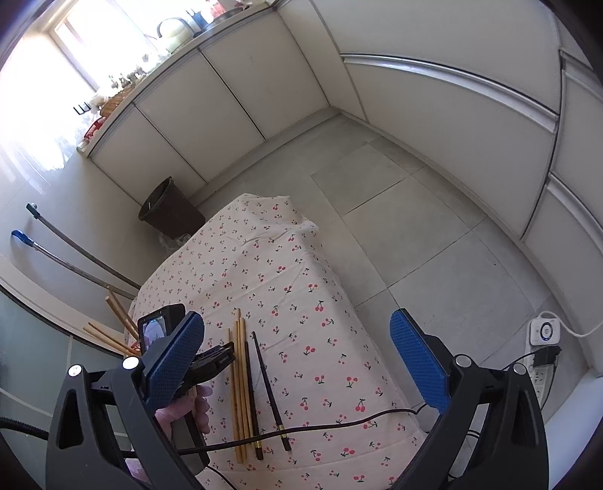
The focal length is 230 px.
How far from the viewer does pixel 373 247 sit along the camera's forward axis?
2.092 feet

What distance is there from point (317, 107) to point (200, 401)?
1298mm

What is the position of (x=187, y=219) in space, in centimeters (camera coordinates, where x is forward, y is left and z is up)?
(104.8, 53.8, 14.6)

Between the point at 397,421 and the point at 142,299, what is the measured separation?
71.7cm

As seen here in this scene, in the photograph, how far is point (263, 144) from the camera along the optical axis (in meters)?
1.156

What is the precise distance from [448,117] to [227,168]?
3.592 ft

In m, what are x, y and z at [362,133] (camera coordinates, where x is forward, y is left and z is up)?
(0.958, -0.302, 0.536)

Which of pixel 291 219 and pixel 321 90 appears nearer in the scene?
pixel 291 219

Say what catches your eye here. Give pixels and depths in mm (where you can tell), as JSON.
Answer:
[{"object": "power strip", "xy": [538, 378]}, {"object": "dark waste bin", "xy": [170, 211], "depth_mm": 959}, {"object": "chopsticks", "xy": [241, 381], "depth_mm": 313}, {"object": "black cable", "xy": [301, 429]}]

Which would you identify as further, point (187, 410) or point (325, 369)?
point (325, 369)

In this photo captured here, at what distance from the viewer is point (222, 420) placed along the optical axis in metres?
0.287

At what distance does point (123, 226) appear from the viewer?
0.927m

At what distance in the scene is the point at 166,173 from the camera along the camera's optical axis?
1.067m

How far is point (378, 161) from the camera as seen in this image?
81.6 cm

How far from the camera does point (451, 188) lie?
0.605m

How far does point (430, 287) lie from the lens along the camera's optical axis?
0.500 metres

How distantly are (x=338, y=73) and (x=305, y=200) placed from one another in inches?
21.85
